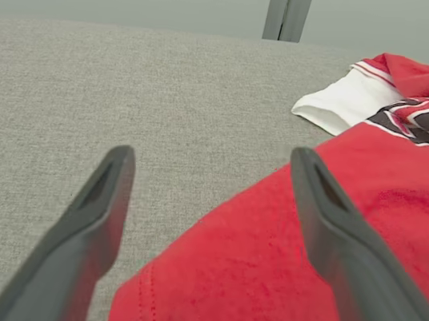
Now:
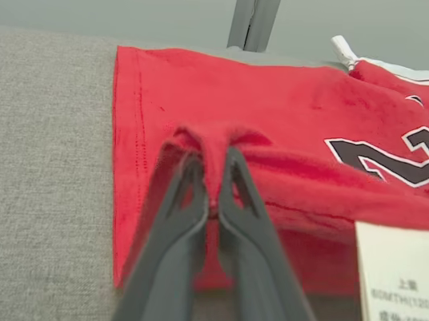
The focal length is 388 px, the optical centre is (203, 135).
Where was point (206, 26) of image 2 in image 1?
[243, 24]
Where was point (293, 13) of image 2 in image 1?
[324, 11]
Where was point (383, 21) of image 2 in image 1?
[413, 17]
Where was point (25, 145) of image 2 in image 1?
[99, 107]
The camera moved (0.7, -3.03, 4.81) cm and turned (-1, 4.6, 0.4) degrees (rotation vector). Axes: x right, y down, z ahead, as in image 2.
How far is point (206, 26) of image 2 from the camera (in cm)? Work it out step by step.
Same point in image 1: (243, 24)
Lens distortion: small
Without the rotation = (243, 24) rotated by (1, -4.6, -0.4) degrees = (211, 17)
Disparity in y = 17 - 26 = -9 px, too small to triangulate
Depth: about 66.0 cm
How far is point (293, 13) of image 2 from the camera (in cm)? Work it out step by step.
Same point in image 1: (324, 11)
Lens distortion: small
Without the rotation = (324, 11) rotated by (1, -4.6, -0.4) degrees = (290, 6)
Disparity in y = 6 - 13 = -7 px, too small to triangulate
Depth: about 66.9 cm
